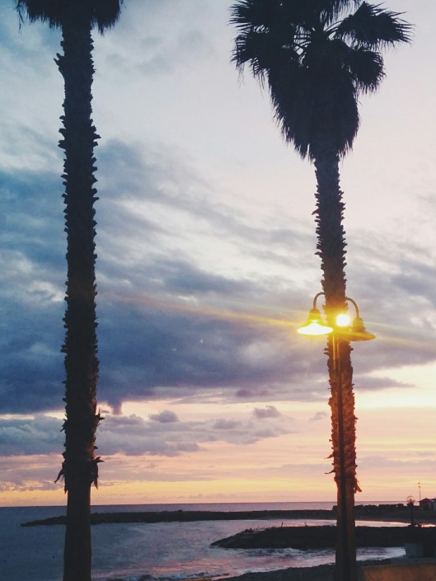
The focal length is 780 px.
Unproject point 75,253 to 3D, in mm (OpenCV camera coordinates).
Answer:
(-2401, -626, 13154)

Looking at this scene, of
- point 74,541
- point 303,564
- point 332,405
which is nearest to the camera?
point 74,541

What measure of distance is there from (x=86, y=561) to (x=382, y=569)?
4916mm

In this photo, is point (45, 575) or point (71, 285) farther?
point (45, 575)

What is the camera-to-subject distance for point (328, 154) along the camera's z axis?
690 inches

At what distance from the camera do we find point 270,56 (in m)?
18.2

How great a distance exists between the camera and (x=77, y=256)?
13123mm

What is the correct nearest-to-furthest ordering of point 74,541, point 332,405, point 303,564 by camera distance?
point 74,541 < point 332,405 < point 303,564

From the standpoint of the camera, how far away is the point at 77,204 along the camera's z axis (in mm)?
13285

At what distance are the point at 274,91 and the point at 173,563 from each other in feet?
177

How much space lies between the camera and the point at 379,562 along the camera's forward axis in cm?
3620

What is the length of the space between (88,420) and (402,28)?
39.8ft

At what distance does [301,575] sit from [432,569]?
21.8 meters

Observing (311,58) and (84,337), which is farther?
(311,58)

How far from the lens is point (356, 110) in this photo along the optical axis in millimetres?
18157

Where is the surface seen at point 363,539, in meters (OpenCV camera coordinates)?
(13.98, 23.98, 75.46)

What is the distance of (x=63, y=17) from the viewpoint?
14045 mm

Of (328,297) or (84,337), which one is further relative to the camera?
(328,297)

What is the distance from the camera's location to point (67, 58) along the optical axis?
45.5ft

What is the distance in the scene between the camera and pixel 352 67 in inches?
724

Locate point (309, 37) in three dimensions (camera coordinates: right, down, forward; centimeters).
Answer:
(217, -600, 1844)

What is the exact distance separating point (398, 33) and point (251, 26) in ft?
11.5

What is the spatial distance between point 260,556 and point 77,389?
60.9m
